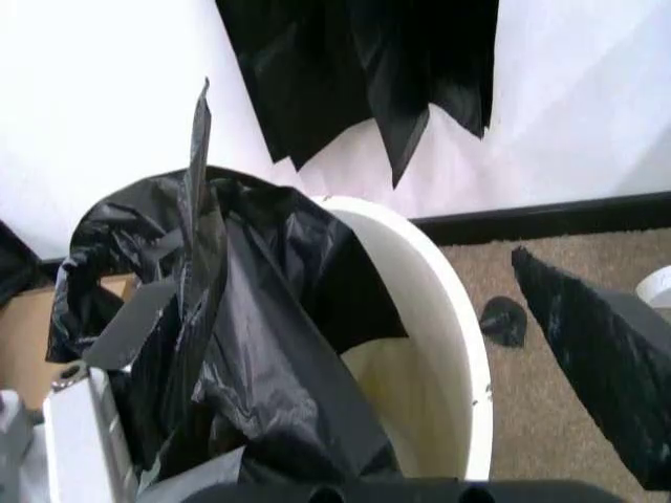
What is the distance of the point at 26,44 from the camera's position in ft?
1.48

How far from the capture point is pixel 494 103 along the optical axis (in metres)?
0.43

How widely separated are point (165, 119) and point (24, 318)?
0.43 meters

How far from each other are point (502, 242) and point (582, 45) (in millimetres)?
248

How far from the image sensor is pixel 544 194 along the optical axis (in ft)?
1.67

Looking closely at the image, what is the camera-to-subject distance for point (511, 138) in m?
0.46

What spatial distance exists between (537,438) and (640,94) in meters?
0.34

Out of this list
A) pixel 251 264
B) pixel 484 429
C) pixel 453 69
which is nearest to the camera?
pixel 484 429

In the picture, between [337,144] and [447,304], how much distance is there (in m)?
0.30

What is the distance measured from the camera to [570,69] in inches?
15.64

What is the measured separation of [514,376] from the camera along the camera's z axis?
0.46 meters

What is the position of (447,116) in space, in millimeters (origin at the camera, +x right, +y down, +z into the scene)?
(153, -139, 453)

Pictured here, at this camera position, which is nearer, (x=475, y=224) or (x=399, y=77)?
(x=399, y=77)

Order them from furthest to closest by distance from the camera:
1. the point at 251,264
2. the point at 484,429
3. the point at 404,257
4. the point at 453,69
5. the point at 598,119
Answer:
the point at 598,119 → the point at 453,69 → the point at 404,257 → the point at 251,264 → the point at 484,429

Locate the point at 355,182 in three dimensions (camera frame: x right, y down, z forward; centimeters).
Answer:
(3.6, -8.5, 53.3)

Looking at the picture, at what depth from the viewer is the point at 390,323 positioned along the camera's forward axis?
1.141 ft

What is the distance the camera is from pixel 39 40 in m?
0.45

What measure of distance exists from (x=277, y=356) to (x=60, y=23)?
474 millimetres

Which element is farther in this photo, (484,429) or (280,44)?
(280,44)

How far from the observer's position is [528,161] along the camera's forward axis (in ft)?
1.56

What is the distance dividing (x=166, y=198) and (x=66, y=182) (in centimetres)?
45.9

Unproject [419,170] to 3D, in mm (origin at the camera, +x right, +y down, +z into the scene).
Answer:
(130, -96, 508)

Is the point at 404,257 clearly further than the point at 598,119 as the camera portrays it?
No
